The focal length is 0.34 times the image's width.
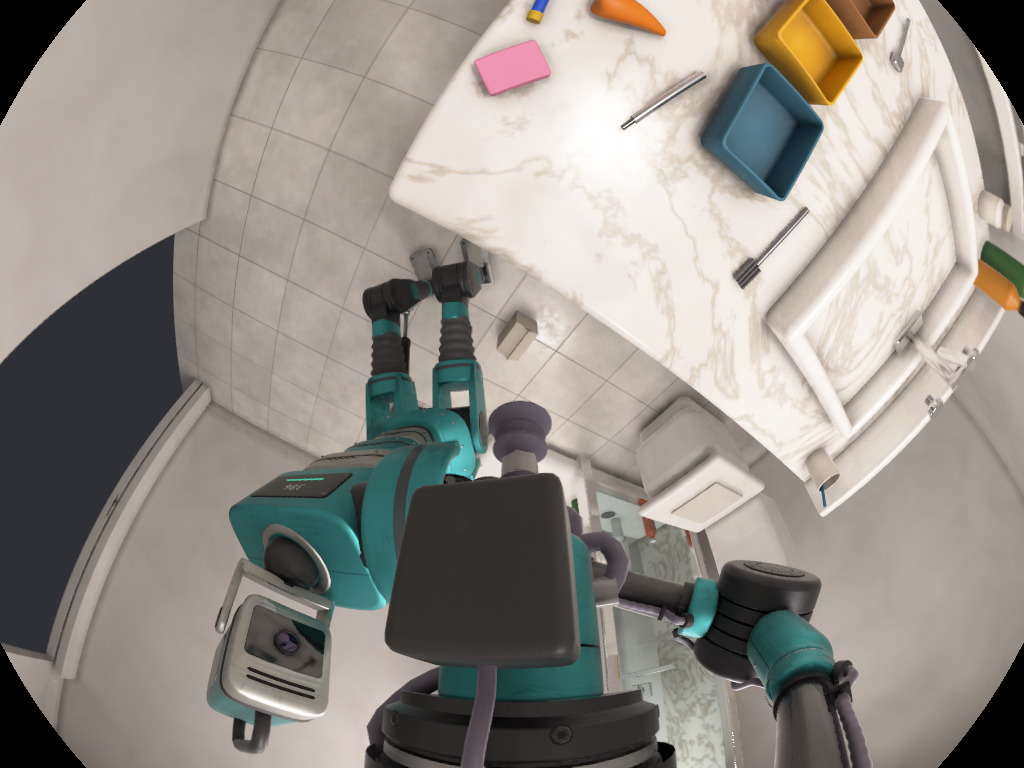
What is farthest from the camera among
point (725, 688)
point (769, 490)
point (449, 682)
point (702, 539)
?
point (702, 539)

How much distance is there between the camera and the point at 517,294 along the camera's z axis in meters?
1.317

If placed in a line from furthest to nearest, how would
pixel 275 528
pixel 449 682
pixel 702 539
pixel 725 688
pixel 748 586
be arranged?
pixel 702 539 > pixel 725 688 > pixel 275 528 > pixel 748 586 > pixel 449 682

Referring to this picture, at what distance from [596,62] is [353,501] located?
0.496m

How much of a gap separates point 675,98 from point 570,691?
41.7 cm

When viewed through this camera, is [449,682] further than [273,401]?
No

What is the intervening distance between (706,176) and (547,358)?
1.230 metres

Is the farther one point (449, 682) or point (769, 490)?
point (769, 490)

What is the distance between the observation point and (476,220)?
32.6 centimetres

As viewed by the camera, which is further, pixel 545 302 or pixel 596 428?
pixel 596 428

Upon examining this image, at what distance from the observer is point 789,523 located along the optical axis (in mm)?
1561

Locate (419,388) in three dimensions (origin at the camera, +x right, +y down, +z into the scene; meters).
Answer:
(-0.444, 0.022, 1.619)

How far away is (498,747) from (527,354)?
58.01 inches

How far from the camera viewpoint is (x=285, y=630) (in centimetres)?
19.5

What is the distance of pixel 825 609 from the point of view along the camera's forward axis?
105.4cm

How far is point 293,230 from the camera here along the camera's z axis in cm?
111.3

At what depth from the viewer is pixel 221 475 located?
4.890 ft

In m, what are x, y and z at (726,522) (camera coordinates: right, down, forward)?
(1.076, 0.695, 1.407)

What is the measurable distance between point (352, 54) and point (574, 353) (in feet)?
4.947

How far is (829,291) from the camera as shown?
289 millimetres

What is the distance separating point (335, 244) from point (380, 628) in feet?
6.343

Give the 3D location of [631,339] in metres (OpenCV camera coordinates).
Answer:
(0.150, -0.056, 0.415)

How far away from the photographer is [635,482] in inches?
82.44
